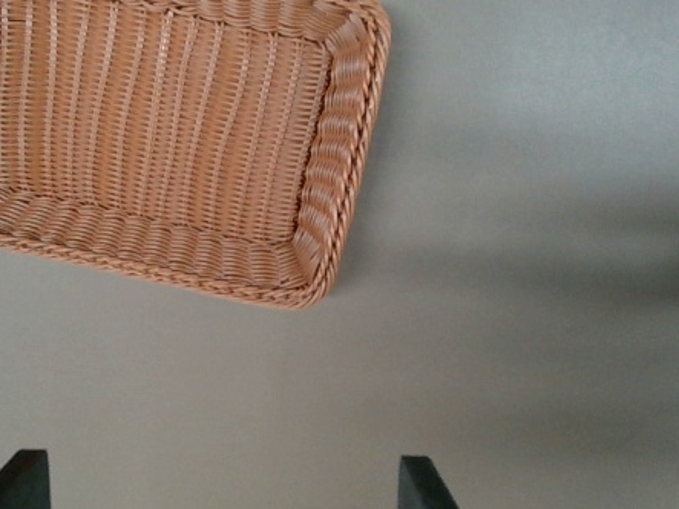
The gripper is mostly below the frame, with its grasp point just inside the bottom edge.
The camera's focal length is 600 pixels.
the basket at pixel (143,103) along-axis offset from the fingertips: 35 cm
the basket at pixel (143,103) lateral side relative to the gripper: left
